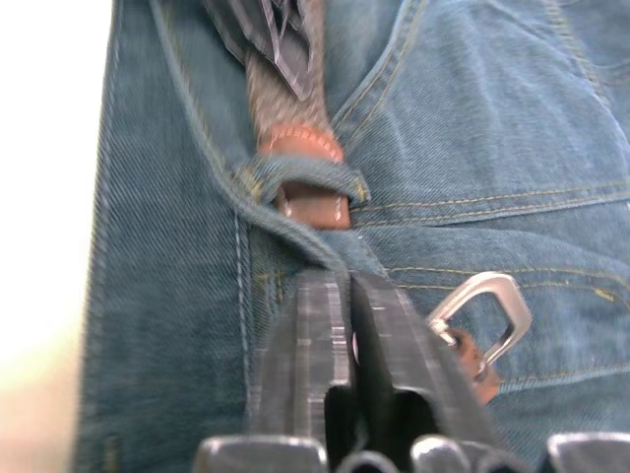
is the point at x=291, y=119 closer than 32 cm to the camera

Yep.

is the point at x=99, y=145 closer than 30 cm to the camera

Yep.

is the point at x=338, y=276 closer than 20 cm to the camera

Yep.

